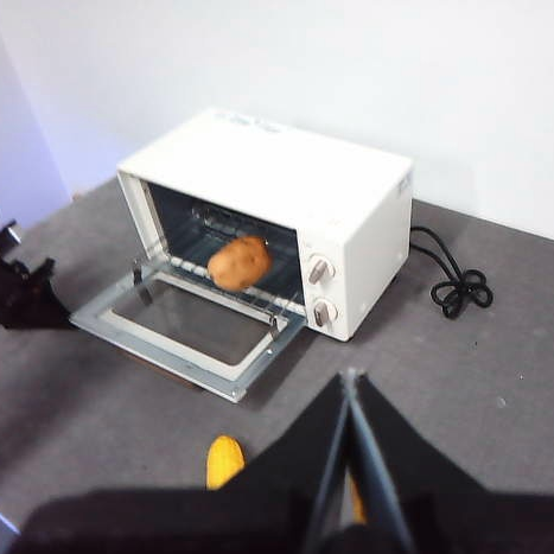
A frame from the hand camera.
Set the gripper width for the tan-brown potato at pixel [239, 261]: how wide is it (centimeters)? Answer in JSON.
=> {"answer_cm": 8.4}
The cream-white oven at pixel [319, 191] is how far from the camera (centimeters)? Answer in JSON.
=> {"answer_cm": 67.6}
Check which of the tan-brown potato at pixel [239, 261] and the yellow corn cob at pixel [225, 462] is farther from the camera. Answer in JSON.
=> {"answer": "tan-brown potato"}
